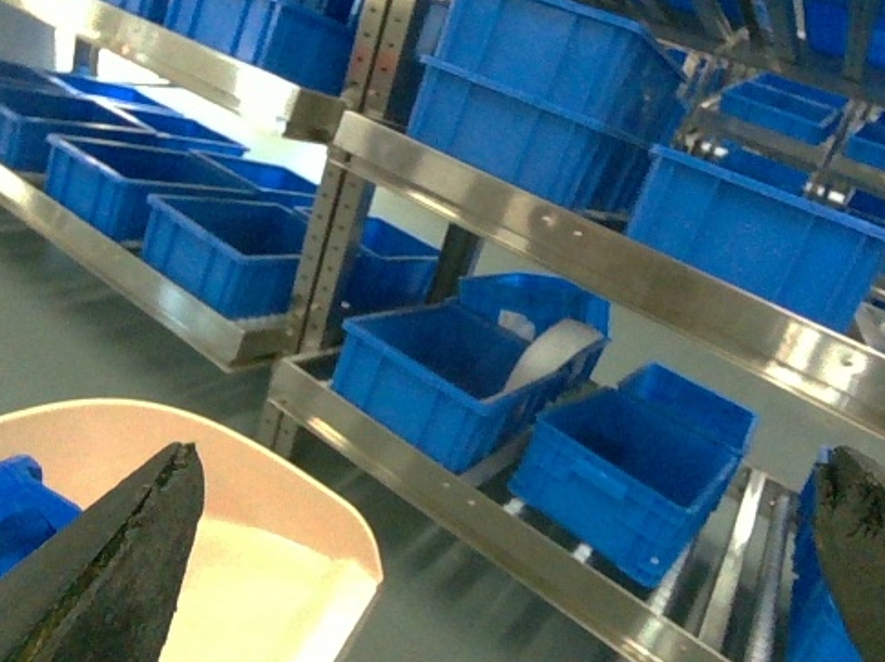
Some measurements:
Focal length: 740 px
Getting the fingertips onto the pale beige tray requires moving 0.08 m left, 0.21 m down and 0.13 m forward.
